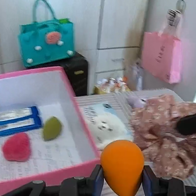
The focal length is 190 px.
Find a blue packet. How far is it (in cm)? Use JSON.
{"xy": [15, 121], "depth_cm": 39.1}
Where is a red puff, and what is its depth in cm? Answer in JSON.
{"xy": [16, 146], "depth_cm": 31.7}
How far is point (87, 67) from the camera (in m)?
1.041
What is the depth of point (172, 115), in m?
0.186
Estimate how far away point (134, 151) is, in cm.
14.4
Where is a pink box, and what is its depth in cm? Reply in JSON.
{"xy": [61, 173], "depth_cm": 22.1}
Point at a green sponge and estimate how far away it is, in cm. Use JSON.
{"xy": [52, 128], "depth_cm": 37.6}
